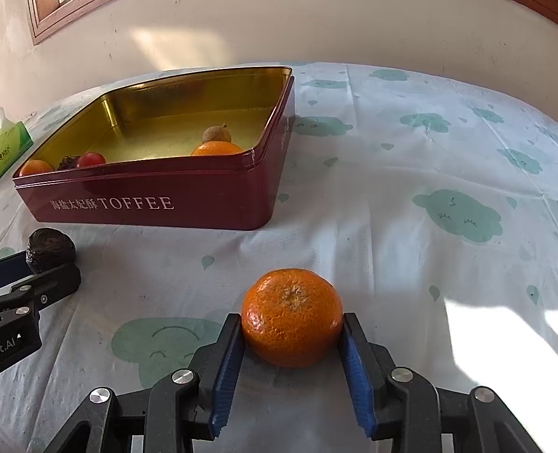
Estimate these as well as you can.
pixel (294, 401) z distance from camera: 0.10 m
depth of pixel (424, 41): 0.43 m
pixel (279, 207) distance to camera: 0.18 m
